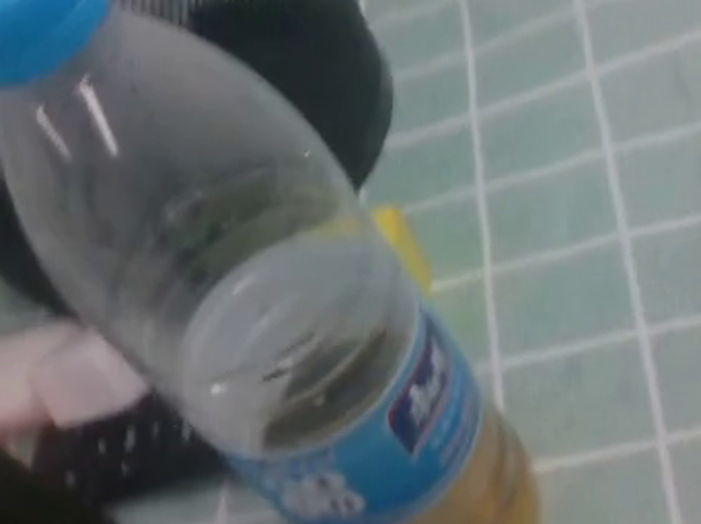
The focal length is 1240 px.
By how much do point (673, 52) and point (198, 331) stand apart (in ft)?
0.82

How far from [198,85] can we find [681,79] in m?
0.24

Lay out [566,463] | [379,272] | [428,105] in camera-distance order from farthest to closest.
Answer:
[428,105] > [566,463] > [379,272]

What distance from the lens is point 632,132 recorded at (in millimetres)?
425

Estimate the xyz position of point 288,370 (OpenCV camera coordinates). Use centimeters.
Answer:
(-1.3, 2.3, 25.8)

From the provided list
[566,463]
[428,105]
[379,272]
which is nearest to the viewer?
[379,272]

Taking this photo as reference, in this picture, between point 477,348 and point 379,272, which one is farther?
point 477,348

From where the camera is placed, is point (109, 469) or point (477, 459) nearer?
point (477, 459)

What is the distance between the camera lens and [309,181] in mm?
255

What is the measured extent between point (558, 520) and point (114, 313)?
15.5cm

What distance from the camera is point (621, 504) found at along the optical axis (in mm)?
347

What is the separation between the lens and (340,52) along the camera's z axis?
18.39 inches

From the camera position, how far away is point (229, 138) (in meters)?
0.24

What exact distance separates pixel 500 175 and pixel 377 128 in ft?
0.19

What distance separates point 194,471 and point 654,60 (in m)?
0.21

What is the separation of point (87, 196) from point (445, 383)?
0.324ft

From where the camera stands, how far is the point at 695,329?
1.211 feet

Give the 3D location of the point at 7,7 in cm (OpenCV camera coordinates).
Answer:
(-6.0, -4.5, 22.1)

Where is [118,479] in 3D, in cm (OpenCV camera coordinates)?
(-7.8, 7.3, 42.4)

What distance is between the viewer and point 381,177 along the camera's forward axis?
1.509 feet

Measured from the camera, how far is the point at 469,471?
0.31 meters

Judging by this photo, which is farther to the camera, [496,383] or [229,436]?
[496,383]

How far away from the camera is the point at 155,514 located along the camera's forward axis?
0.42 metres
